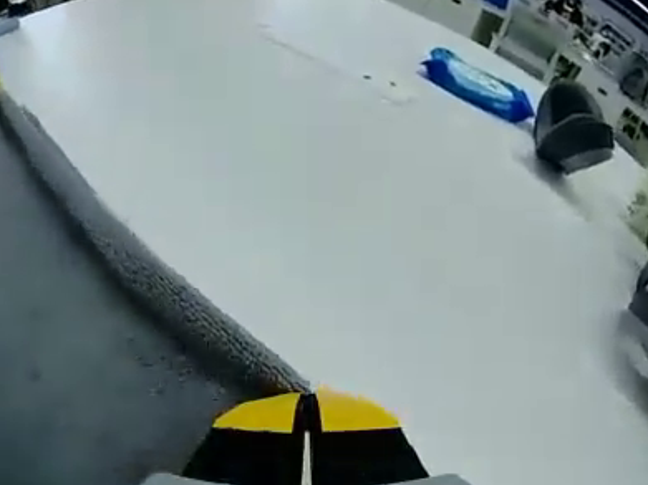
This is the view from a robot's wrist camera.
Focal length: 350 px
> am i right that pixel (x=60, y=55) is further from camera than pixel (x=153, y=196)
yes
> Is the camera more than 3.4 inches away from pixel (x=327, y=254)?
yes
> Which is closest to the camera between pixel (x=80, y=166) and pixel (x=305, y=73)?
pixel (x=80, y=166)
> In the actual world, pixel (x=125, y=369) is how far from pixel (x=305, y=73) (inches)? Don't use digits.
fourteen inches
> How far back from the lens is pixel (x=514, y=302) (inches)? Don't use digits.
nine inches
